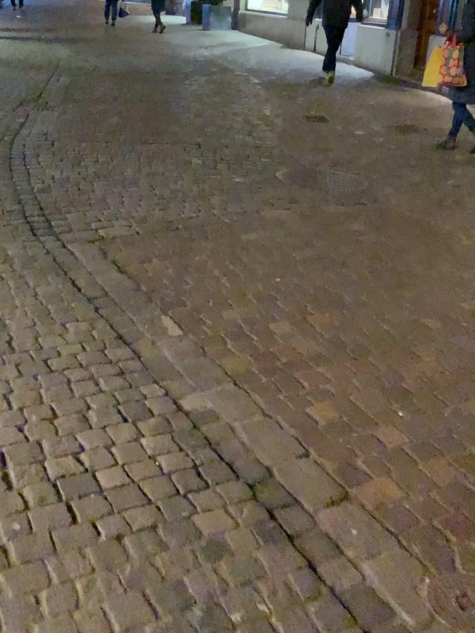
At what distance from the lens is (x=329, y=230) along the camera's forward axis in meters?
4.26

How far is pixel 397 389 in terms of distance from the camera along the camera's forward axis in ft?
8.61

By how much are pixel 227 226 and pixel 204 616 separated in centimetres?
283

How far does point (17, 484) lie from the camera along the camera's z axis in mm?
2010

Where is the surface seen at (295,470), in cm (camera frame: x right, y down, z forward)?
(18, 47, 217)

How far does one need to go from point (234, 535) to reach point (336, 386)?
0.87 metres

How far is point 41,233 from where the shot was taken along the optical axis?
3.92m

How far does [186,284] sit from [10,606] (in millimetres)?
1977

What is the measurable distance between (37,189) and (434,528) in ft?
11.6

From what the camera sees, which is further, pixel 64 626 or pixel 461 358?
pixel 461 358

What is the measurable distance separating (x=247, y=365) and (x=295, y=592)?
1.11m

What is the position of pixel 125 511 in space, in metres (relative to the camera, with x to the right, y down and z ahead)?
(-0.30, 0.52, 1.94)

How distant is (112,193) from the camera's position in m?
4.67

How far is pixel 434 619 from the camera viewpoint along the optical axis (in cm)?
169

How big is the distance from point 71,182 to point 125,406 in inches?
109

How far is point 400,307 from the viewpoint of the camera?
3.30 m

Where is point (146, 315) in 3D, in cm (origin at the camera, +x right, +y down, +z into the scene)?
(-39, -1, 308)

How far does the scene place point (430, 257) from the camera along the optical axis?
13.0ft

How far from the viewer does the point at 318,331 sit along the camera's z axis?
9.88 ft
